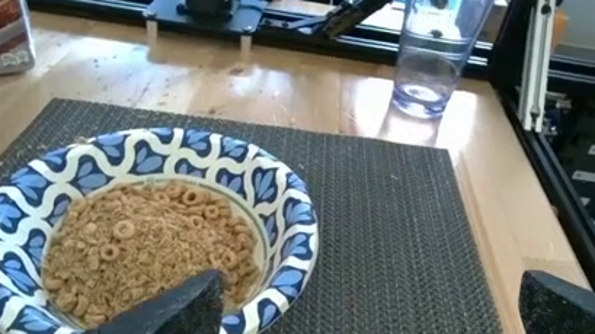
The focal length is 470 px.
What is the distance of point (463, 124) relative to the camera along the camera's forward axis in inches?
19.43

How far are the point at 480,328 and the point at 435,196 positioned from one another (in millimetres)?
129

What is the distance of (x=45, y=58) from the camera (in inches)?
19.24

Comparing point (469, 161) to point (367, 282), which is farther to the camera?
point (469, 161)

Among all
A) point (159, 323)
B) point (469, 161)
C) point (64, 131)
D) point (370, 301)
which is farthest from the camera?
point (469, 161)

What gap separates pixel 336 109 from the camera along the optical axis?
480 millimetres

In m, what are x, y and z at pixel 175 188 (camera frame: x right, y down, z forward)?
(-0.084, 0.015, 0.330)

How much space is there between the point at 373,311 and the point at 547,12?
0.415 m

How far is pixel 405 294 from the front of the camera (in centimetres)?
30.1

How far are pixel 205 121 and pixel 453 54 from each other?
0.795ft

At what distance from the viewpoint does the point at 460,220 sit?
0.367 metres

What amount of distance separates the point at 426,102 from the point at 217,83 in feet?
0.704

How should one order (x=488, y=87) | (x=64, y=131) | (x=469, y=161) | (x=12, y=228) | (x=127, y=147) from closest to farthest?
(x=12, y=228) < (x=127, y=147) < (x=64, y=131) < (x=469, y=161) < (x=488, y=87)

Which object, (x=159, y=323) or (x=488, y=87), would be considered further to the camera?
(x=488, y=87)

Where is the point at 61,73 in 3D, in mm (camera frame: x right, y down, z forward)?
(-224, -89, 470)

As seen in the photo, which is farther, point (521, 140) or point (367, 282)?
point (521, 140)

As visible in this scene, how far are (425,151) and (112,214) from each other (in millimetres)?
279

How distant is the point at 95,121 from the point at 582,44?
11.576ft

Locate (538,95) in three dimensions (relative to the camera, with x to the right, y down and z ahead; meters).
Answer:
(0.263, -0.079, 0.503)

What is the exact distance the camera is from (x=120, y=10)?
56.9cm

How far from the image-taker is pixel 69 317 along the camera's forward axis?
9.94 inches

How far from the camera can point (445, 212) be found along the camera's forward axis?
37.2cm

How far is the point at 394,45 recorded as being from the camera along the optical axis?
58.1 cm
